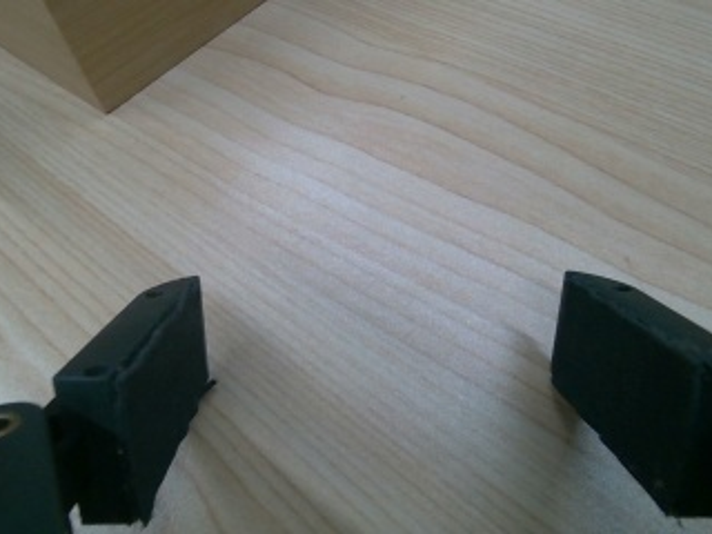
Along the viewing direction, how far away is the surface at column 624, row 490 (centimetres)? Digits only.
9.2
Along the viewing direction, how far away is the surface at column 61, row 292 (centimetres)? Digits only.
11.0
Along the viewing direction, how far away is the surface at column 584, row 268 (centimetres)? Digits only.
11.6
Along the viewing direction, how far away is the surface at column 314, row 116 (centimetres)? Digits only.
14.0
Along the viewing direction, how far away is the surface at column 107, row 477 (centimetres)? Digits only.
5.9
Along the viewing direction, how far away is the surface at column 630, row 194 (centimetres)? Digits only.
12.8
